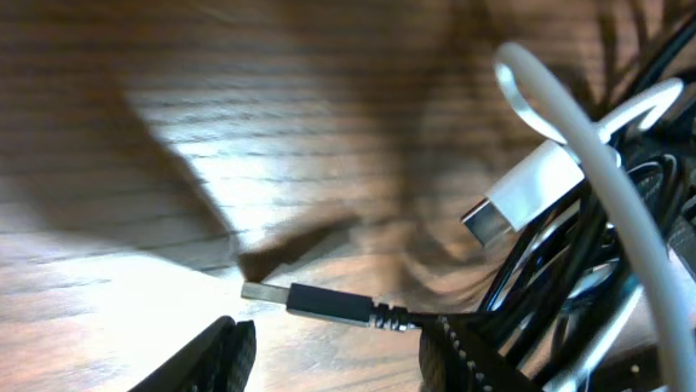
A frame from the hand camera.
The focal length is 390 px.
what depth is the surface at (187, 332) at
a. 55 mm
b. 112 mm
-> b
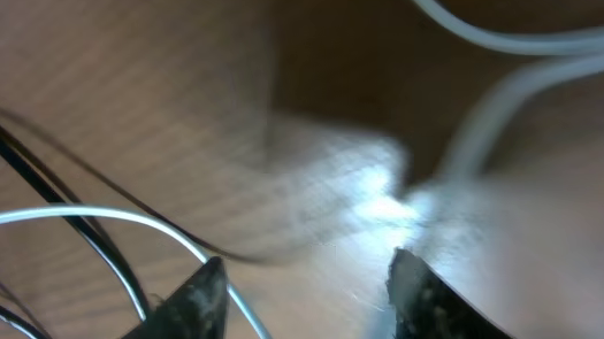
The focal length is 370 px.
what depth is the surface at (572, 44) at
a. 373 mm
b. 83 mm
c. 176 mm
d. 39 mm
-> b
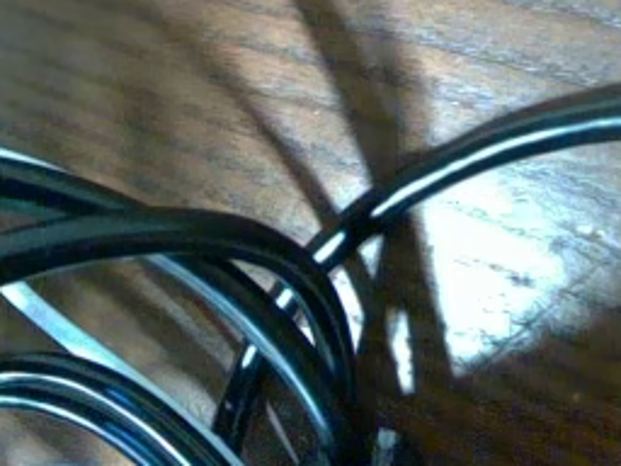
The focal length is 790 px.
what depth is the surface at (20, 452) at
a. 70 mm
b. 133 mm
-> b
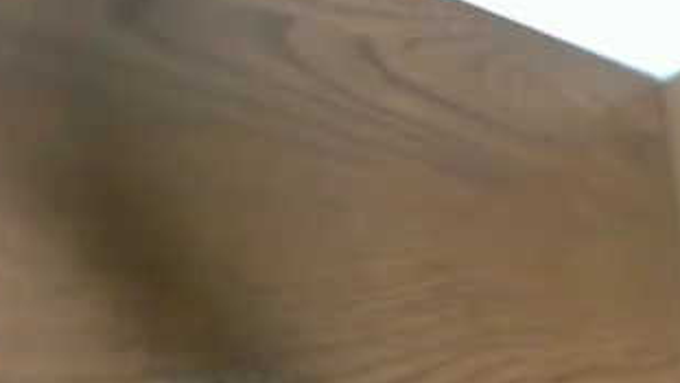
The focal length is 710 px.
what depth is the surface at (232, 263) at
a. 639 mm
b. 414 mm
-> b
